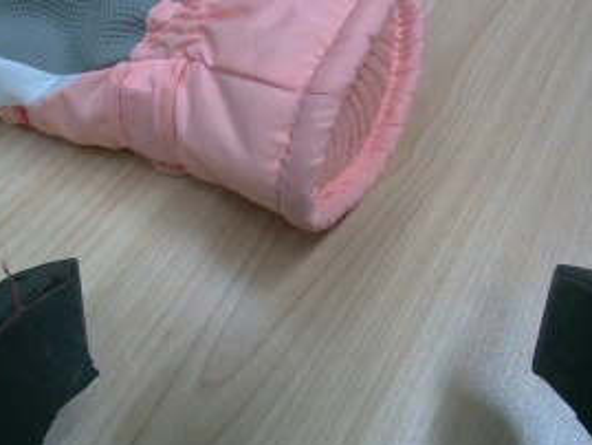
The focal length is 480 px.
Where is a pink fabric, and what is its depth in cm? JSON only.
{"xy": [245, 100], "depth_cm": 10.7}
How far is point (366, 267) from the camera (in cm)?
12.5
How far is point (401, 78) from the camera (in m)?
0.14
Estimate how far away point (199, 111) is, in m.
0.12
